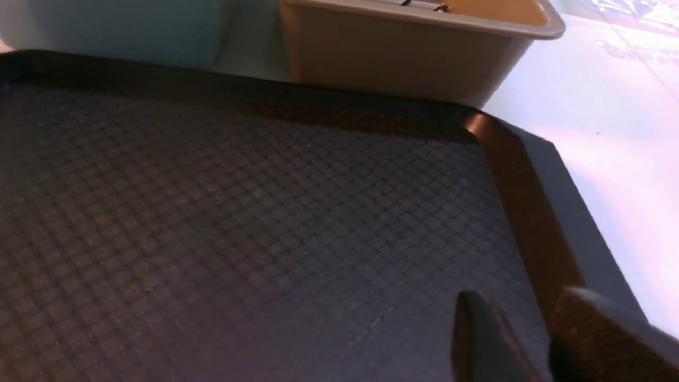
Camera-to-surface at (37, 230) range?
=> about 25.1 centimetres
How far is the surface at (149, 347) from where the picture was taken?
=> about 21.4 centimetres
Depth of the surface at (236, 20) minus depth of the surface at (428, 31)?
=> about 13.1 centimetres
